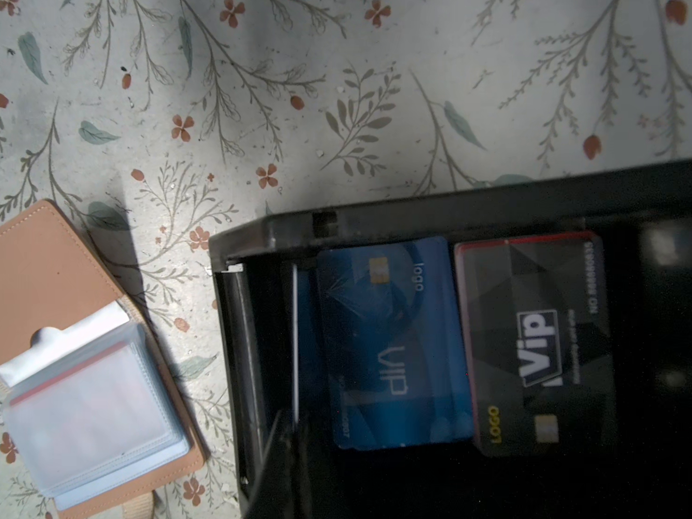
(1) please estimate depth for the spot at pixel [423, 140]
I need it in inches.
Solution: Around 6.3 in.
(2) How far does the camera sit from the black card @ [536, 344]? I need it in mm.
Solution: Approximately 147 mm.
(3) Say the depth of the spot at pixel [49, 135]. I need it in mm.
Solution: Looks like 158 mm.
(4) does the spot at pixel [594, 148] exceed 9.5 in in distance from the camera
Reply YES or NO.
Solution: NO
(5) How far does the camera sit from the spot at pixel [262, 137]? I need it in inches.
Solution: Its depth is about 6.3 in.
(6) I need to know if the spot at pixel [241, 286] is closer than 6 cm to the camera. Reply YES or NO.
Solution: NO
